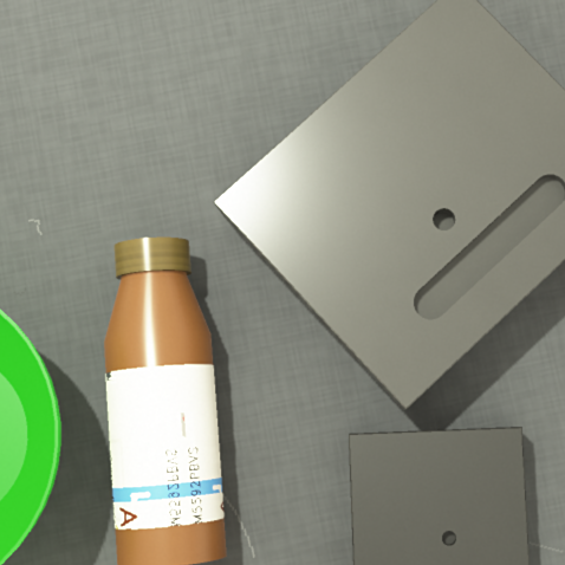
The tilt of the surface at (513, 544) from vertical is 90 degrees.
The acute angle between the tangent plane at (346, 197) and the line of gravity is 90 degrees.
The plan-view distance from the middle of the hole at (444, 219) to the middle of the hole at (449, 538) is 4.9 in.
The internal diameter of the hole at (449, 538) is 0.2 in.
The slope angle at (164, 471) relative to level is 8 degrees.
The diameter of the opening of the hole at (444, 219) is 0.3 in.
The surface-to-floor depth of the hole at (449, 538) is 0.2 in.
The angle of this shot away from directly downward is 8 degrees.
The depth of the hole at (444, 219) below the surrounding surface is 0.4 in.
